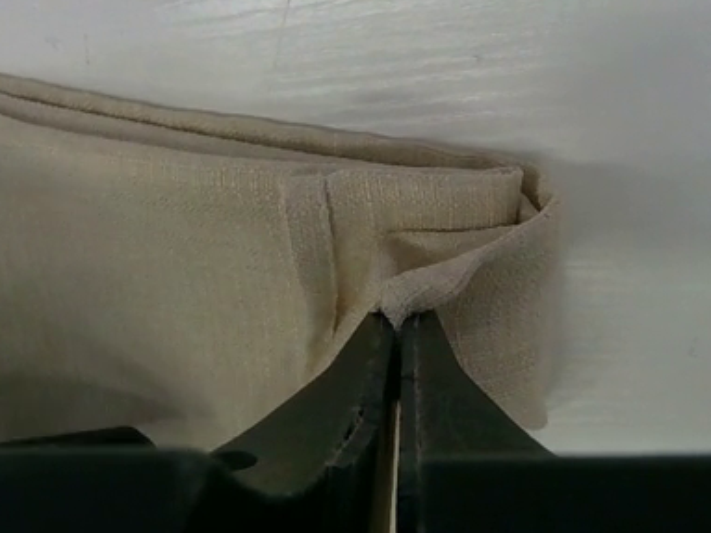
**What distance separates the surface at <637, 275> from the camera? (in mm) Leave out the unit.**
161

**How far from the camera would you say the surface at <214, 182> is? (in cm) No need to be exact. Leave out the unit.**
18

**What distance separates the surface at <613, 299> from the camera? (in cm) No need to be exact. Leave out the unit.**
17

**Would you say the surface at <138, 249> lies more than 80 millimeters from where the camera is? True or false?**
True.

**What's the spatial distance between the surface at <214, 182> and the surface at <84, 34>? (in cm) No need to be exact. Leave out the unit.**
5

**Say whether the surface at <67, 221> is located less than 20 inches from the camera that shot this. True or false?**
True.

